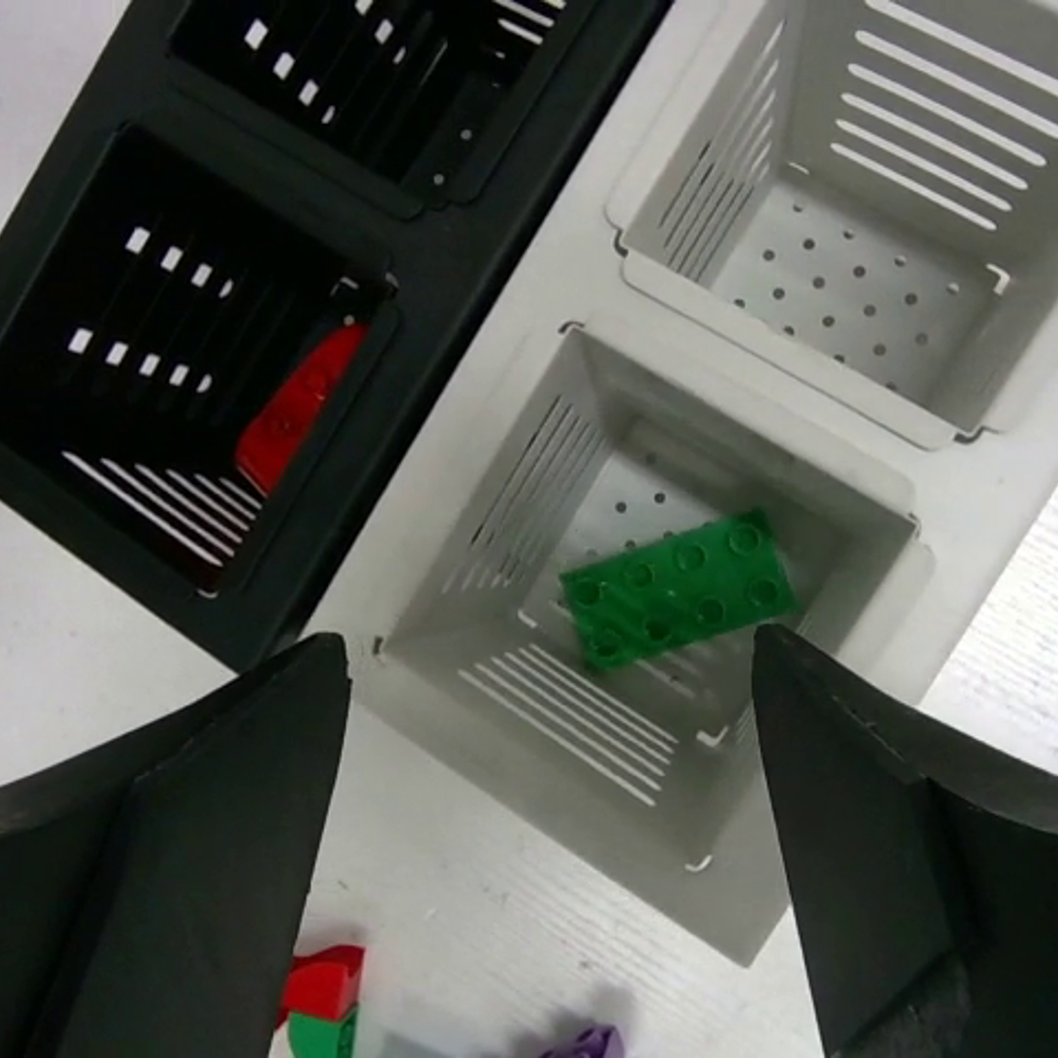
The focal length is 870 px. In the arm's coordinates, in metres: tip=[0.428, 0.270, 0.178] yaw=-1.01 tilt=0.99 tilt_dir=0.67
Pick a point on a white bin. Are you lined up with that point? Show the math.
White bin: at (876, 188)
Spot straight below the gripper: (628, 639)
Gap right in the image ≈ 0.074 m
Gap up in the image ≈ 0.128 m
Image right, in the arm's axes = (cos(yaw), sin(yaw)) = (cos(-1.01), sin(-1.01)) = (0.532, -0.847)
Image up, in the arm's axes = (-sin(yaw), cos(yaw)) = (0.847, 0.532)
Move = gap right × image right + gap up × image up = 0.074 × (0.532, -0.847) + 0.128 × (0.847, 0.532) = (0.148, 0.005) m
Target = tip + move = (0.428, 0.270) + (0.148, 0.005) = (0.576, 0.275) m
Distance to move = √(0.148² + 0.005²) = 0.148 m
Lined up (within 0.02 m)? 0.148 ≥ 0.02, so no
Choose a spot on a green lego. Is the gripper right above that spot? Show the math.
Green lego: at (710, 583)
Spot straight below the gripper: (628, 639)
Gap right in the image ≈ 0.025 m
Gap up in the image ≈ 0.016 m
Image right, in the arm's axes = (cos(yaw), sin(yaw)) = (cos(-1.01), sin(-1.01)) = (0.532, -0.847)
Image up, in the arm's axes = (-sin(yaw), cos(yaw)) = (0.847, 0.532)
Move = gap right × image right + gap up × image up = 0.025 × (0.532, -0.847) + 0.016 × (0.847, 0.532) = (0.027, -0.013) m
Target = tip + move = (0.428, 0.270) + (0.027, -0.013) = (0.455, 0.257) m
Distance to move = √(0.027² + (-0.013)²) = 0.030 m
Lined up (within 0.02 m)? 0.030 ≥ 0.02, so no
